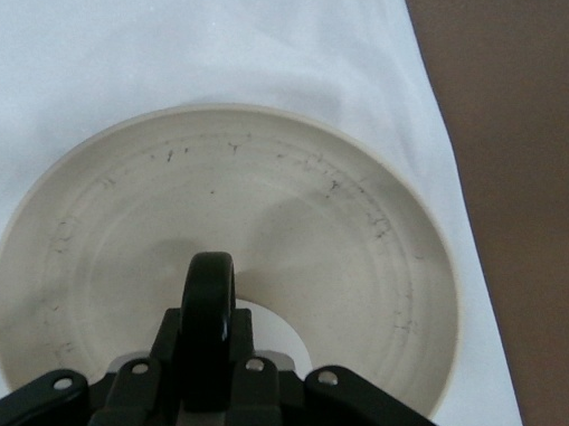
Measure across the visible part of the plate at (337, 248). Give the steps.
Physical size ~ 23.0 cm
Edge pixels: (3, 238), (452, 268)
Size in the image = sqrt((452 - 3)**2 + (268 - 238)**2) = 450 px
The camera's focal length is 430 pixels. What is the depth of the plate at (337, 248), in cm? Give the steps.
Depth = focal length * physical size / size in the image = 430 * 23.0 / 450 = 22.0 cm
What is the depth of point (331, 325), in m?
0.24
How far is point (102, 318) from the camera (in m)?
0.24
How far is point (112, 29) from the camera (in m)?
0.21
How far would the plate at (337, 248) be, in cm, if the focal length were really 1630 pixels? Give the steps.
Depth = focal length * physical size / size in the image = 1630 * 23.0 / 450 = 83.3 cm
